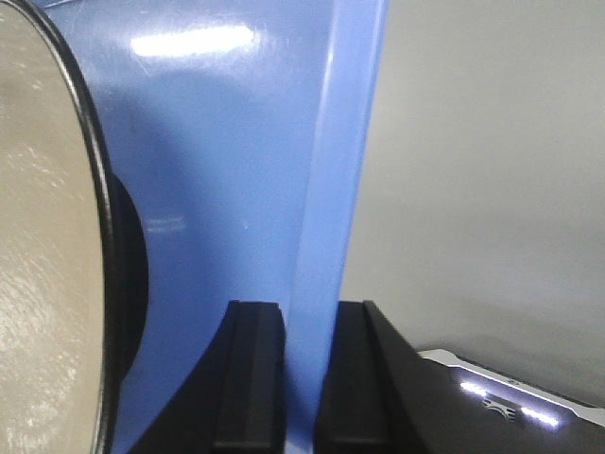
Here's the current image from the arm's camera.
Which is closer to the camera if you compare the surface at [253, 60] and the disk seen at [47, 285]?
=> The surface at [253, 60]
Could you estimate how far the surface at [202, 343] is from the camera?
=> Around 6.7 in
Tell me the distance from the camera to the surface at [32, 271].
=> Around 7.3 in
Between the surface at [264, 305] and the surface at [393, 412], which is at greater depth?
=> The surface at [264, 305]
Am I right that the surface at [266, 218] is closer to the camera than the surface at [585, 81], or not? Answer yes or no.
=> Yes
